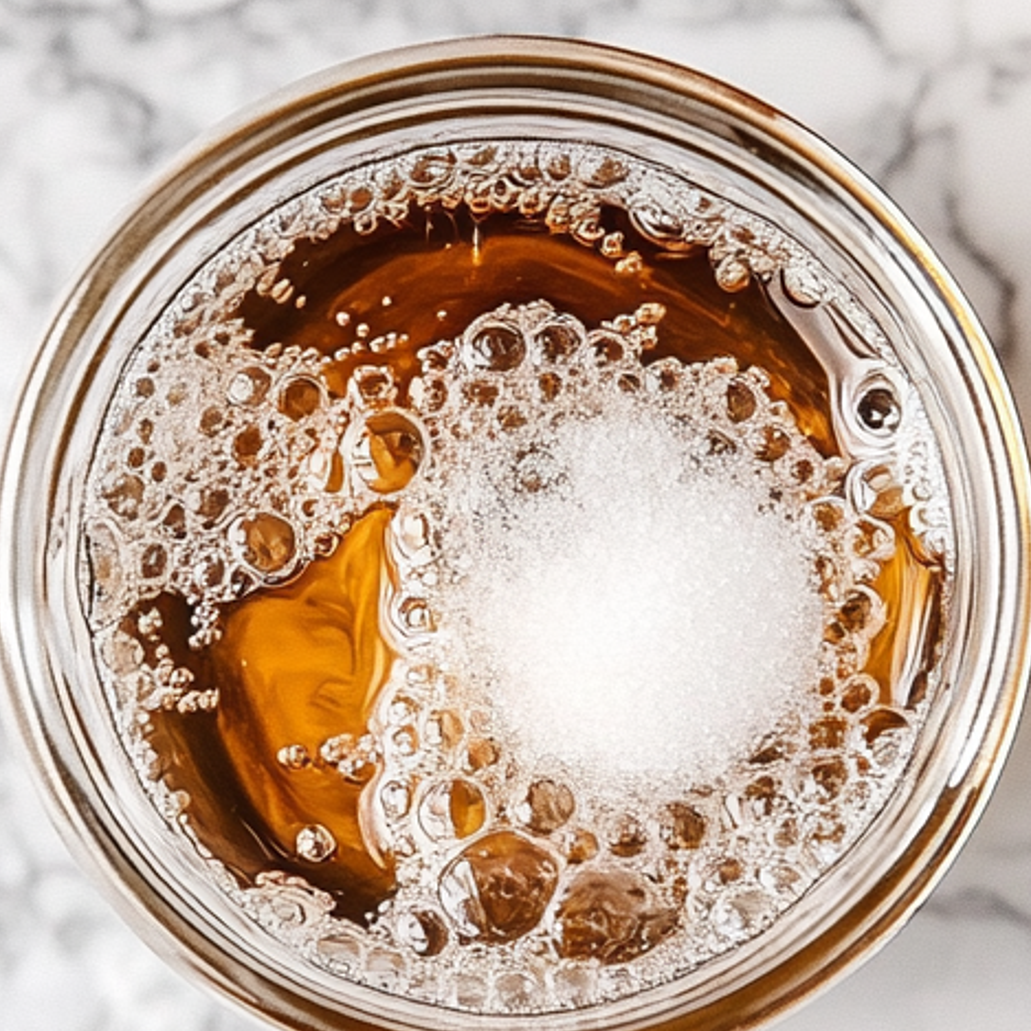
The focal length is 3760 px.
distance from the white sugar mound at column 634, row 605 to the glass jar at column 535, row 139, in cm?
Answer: About 3.7 centimetres.
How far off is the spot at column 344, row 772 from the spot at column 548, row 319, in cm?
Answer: About 3.9 centimetres.
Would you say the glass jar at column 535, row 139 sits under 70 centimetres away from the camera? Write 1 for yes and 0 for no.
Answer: 1
